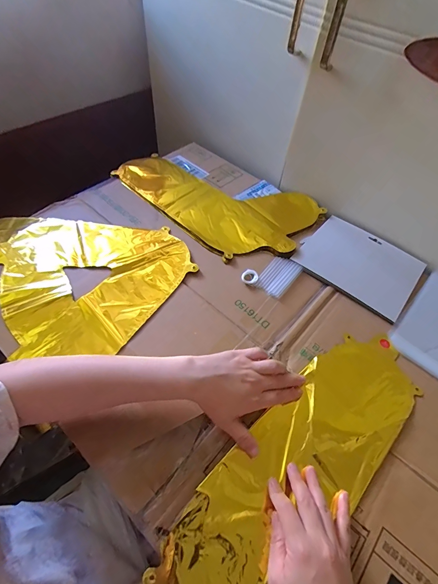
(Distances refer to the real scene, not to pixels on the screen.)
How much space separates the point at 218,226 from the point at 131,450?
38.9cm

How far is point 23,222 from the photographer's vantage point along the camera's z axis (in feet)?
1.81

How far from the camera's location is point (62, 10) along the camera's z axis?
2.420ft

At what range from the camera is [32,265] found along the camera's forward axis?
19.62 inches

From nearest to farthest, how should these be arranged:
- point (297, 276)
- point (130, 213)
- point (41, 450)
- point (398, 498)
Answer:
point (398, 498) < point (297, 276) < point (130, 213) < point (41, 450)

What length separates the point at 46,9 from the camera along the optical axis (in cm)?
70.6

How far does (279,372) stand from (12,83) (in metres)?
0.97

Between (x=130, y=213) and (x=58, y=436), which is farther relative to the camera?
(x=58, y=436)

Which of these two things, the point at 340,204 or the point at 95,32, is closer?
the point at 340,204

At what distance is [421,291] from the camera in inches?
20.70

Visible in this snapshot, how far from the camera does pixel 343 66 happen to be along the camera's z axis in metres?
0.48

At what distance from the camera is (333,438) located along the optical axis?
36.9 centimetres

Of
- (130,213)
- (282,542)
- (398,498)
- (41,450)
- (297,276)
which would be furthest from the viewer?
(41,450)

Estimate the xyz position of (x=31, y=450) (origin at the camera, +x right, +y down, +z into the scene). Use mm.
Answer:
(-473, 400, 763)

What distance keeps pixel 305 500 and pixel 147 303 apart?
318 millimetres

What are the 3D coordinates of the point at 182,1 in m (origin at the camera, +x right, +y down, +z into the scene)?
(-0.094, -0.752, 0.812)

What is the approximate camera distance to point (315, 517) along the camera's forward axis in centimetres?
29.7

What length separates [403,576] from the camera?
0.989 ft

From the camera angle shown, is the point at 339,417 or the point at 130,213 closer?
the point at 339,417

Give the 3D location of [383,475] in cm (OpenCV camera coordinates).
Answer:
(19.2, 21.4, 35.1)

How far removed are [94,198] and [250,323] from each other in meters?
0.40

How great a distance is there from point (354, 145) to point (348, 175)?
0.06 metres

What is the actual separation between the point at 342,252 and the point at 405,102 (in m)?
0.25
